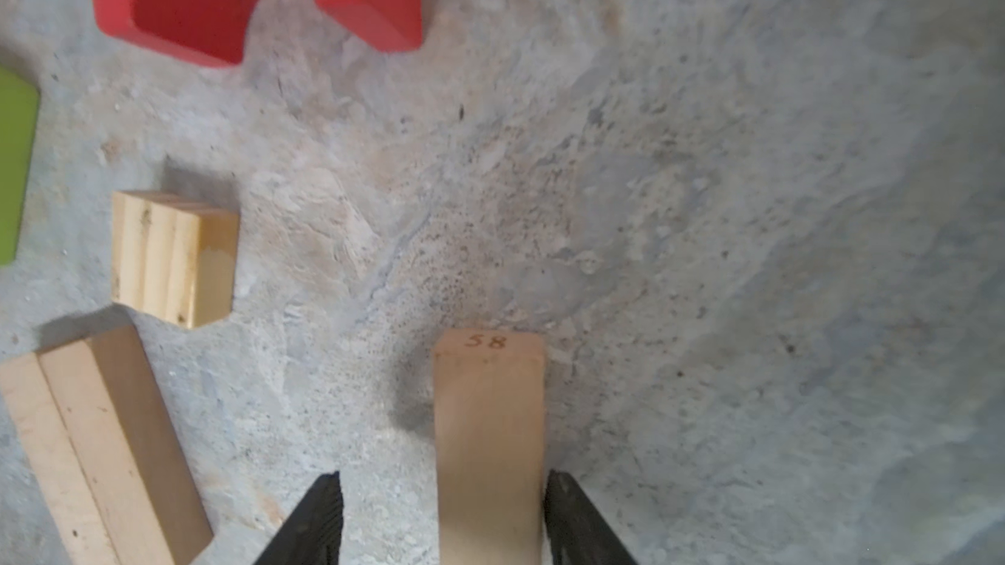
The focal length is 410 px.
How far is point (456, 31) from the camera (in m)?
0.093
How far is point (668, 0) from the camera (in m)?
0.081
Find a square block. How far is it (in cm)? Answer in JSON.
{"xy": [173, 236], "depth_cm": 10.6}
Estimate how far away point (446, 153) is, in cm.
9.8
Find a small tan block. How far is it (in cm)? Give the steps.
Position in the image: (489, 365)
Endpoints: (436, 464), (543, 464)
Apparent span = 543 − 436 = 107 px
True span ≈ 2.3 cm
Distance from the camera = focal length × true span / apparent span = 410 × 2.3 / 107 = 8.8 cm
